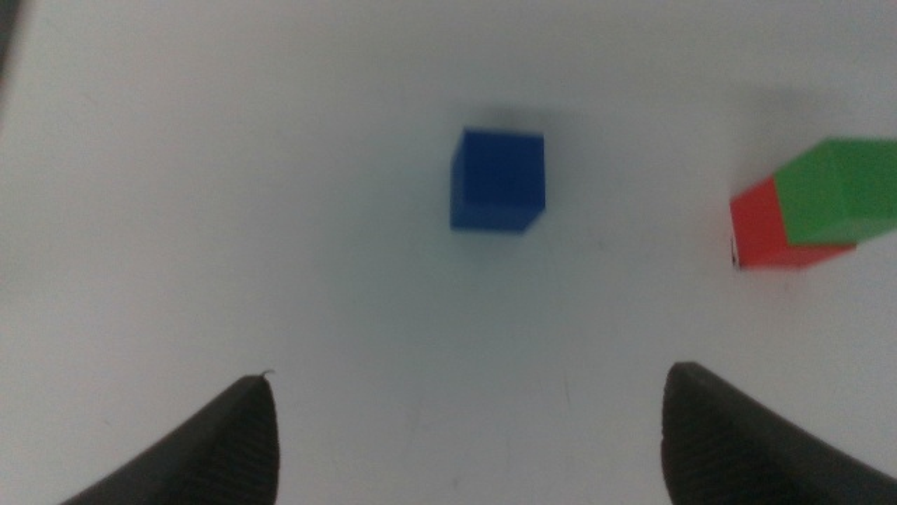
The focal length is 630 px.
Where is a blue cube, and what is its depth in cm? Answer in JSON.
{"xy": [499, 178], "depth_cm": 38.4}
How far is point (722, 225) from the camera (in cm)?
44.8
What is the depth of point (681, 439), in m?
0.109
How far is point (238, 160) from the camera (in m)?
0.414
